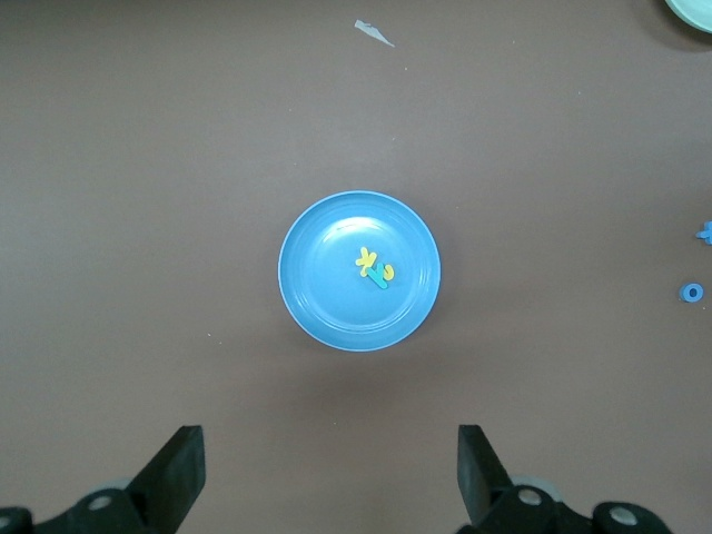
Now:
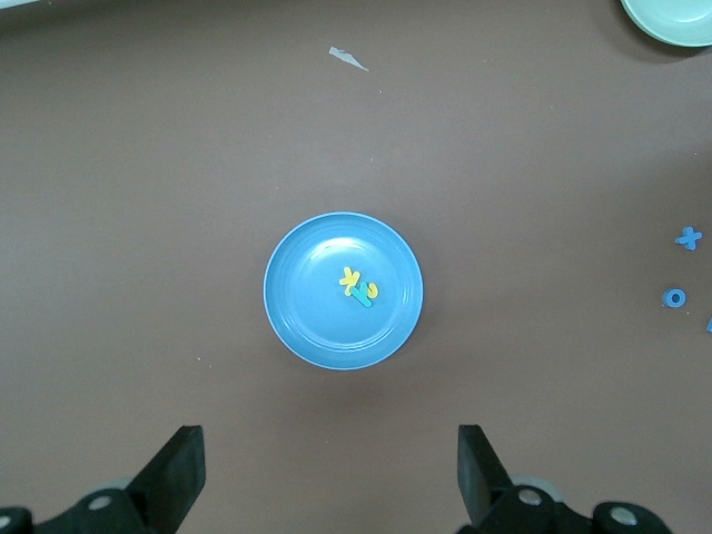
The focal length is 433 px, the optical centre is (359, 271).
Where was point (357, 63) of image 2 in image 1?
[383, 38]
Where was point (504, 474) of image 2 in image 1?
on the gripper
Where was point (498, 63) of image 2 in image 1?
[528, 45]
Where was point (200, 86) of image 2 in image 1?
[221, 54]
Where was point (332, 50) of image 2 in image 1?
[357, 23]
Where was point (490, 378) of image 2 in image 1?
[502, 366]
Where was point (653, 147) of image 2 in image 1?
[680, 138]
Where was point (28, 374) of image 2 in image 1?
[34, 344]
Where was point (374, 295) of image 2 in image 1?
[390, 277]
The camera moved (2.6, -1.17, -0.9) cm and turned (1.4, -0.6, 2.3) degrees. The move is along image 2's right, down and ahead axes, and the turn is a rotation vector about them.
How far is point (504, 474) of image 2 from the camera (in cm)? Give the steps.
Match in image 1: it moves with the camera, so can't triangulate
Depth by eye: about 11.7 cm
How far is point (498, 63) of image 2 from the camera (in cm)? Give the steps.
Match in image 1: (528, 45)
Lens distortion: small
With the camera's turn undone = (528, 45) rotated by (-1.4, 0.6, -2.3) degrees = (522, 51)
Shift in x = 522 - 498 = 24 px
Pixels from centre = 522 - 359 = 163 px
Depth = (focal length * move right - pixels from centre * move ahead) / shift = (433 * 2.6 - 163 * (-0.9)) / 24 = (1125.8 - (-146.7)) / 24 = 1272.5 / 24 = 53.0 cm
